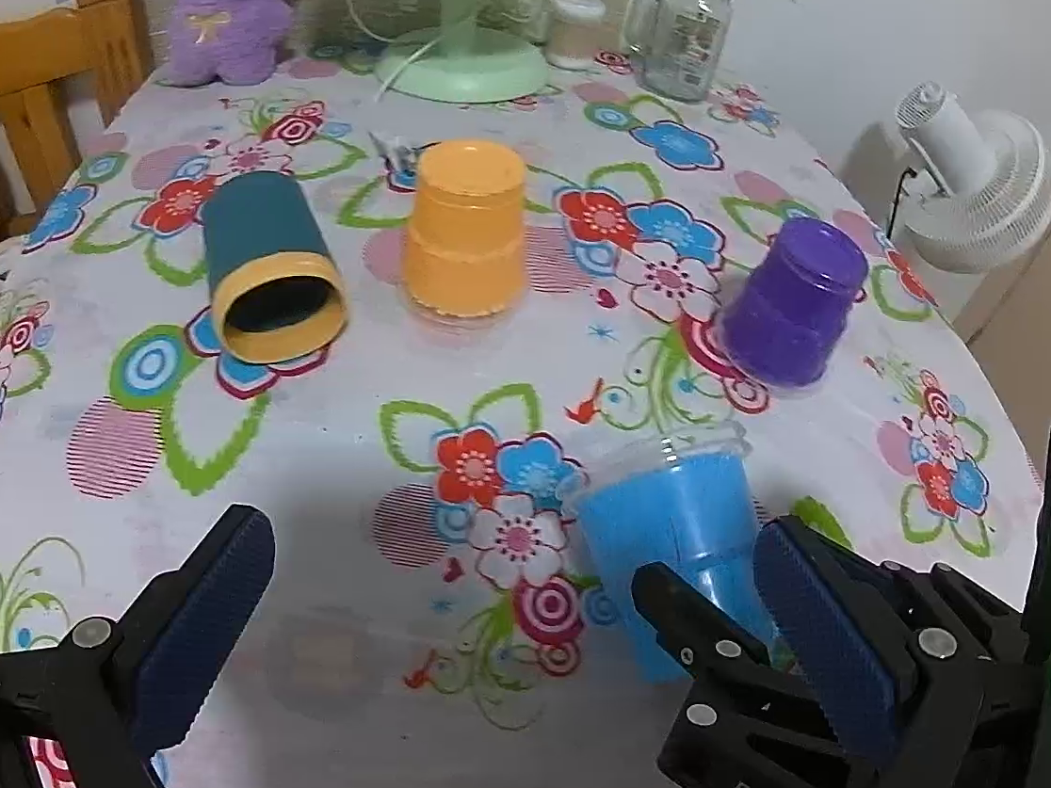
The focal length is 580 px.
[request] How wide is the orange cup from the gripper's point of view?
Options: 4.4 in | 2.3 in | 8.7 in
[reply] 2.3 in
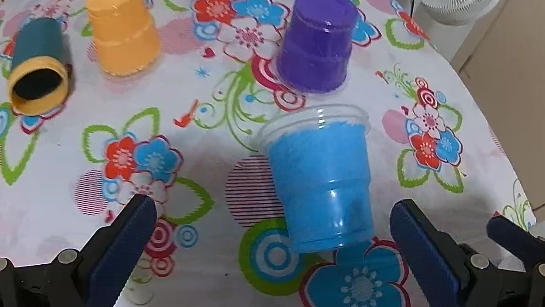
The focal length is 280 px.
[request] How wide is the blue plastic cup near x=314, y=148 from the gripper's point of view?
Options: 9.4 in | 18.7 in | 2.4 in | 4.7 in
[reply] 2.4 in
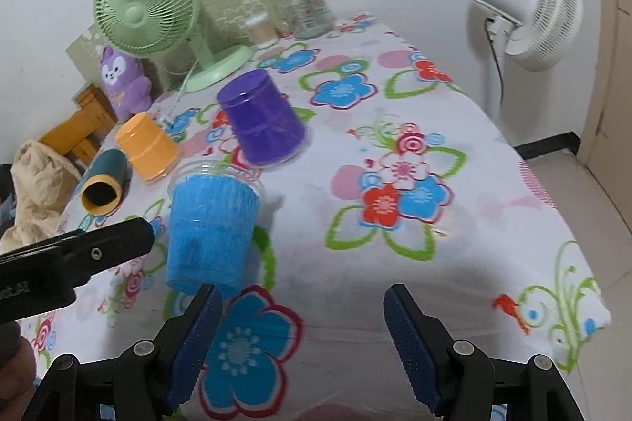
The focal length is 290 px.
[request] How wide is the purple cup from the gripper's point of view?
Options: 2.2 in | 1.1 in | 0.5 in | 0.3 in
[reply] 2.2 in
